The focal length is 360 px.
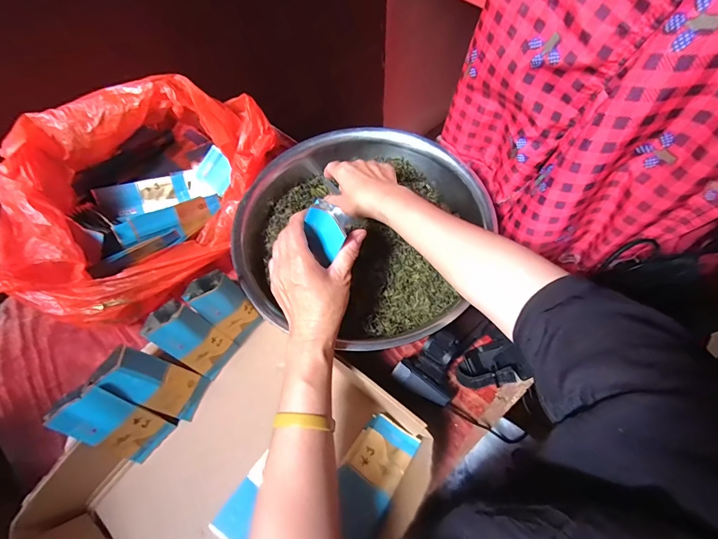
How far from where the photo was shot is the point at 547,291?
1.035 feet

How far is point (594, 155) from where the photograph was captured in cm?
32.7

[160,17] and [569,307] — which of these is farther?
[160,17]

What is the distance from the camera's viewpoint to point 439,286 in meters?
0.45

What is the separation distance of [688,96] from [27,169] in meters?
0.67

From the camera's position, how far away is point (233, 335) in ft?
1.57

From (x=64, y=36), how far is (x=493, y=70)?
2.131 ft

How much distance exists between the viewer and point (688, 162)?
0.31m

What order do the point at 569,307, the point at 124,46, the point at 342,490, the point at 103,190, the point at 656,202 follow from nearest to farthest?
the point at 569,307 < the point at 656,202 < the point at 342,490 < the point at 103,190 < the point at 124,46

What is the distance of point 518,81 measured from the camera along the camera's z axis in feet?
1.23

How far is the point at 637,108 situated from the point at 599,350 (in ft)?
0.63

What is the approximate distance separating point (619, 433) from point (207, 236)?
520 mm

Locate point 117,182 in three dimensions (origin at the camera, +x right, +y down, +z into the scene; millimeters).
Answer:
(-363, -132, 546)

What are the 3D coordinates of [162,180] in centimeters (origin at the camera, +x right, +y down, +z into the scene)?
(-29.9, -13.5, 55.3)

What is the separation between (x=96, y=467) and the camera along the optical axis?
0.43m

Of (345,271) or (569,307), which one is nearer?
(569,307)

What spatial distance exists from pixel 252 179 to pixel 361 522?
43.4 cm

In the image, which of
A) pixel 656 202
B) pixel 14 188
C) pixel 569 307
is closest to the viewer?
pixel 569 307

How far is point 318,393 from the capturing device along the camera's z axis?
34.1cm

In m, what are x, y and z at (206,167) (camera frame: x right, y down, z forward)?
(-0.240, -0.161, 0.572)

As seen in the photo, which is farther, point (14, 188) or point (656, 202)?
point (14, 188)

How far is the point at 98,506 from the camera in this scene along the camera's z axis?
41.9 cm

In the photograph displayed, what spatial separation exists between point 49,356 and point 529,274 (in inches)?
24.81
